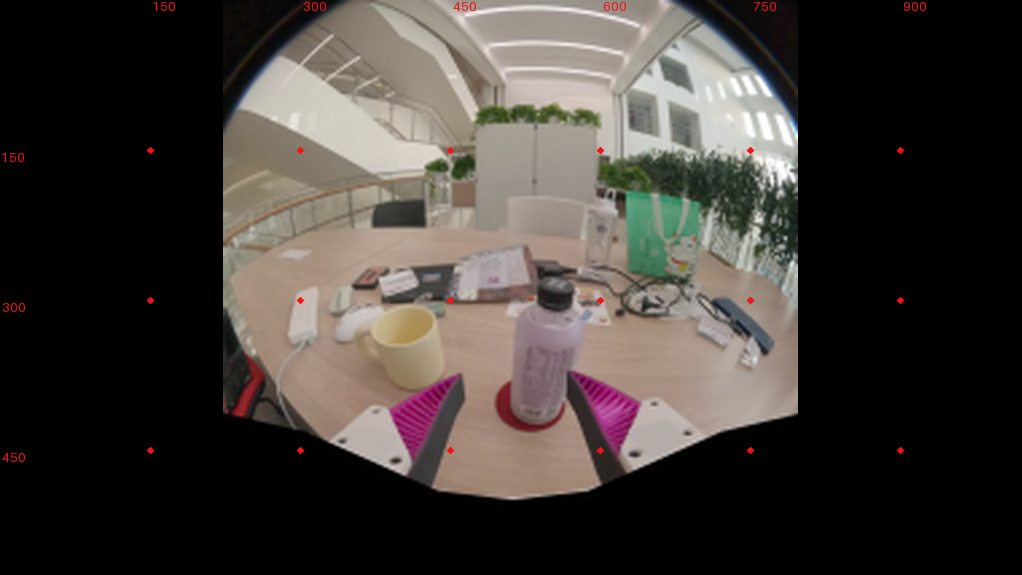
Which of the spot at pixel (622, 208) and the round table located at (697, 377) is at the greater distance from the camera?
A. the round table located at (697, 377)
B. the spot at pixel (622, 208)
B.
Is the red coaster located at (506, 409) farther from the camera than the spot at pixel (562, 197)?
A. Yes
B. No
B.
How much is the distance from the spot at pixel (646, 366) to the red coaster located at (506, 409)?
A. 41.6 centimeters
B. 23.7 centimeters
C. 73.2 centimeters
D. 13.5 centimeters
B.
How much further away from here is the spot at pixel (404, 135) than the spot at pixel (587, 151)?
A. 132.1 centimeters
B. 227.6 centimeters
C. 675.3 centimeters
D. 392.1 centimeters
A.
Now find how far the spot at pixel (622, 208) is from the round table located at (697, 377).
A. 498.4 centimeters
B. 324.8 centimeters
B.
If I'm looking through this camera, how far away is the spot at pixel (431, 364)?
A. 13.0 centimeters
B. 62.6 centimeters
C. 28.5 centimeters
C.
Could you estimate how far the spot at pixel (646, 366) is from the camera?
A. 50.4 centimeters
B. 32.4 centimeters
B.
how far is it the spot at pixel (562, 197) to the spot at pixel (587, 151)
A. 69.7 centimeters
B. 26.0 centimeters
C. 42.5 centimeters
A.
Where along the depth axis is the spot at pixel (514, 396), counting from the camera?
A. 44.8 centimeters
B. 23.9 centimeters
B.
